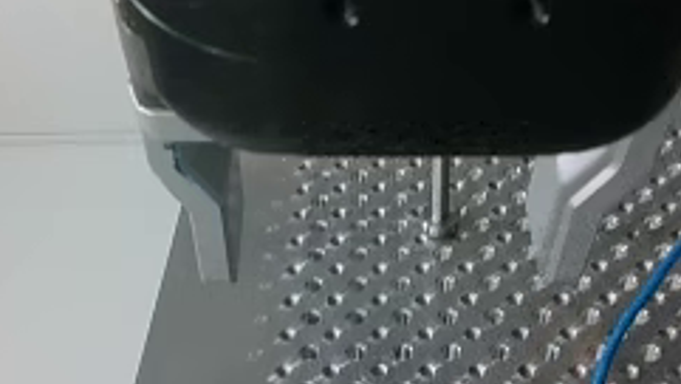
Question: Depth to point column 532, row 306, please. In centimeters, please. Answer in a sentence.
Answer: From the viewpoint of this photo, point column 532, row 306 is 37.9 cm away.

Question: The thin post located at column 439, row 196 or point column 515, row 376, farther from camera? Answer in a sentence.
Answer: From the camera's viewpoint, the farther of the thin post located at column 439, row 196 and point column 515, row 376 is the thin post located at column 439, row 196.

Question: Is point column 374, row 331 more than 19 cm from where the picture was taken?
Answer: Yes

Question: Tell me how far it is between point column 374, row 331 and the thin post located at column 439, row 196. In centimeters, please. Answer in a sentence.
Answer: The distance separating point column 374, row 331 and the thin post located at column 439, row 196 is roughly 7.5 cm.

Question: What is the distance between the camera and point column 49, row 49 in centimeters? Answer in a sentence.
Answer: In this image, the depth of point column 49, row 49 is roughly 153.0 cm.

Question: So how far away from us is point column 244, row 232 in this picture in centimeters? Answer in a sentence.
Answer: Point column 244, row 232 has a depth from the camera of 42.4 cm.

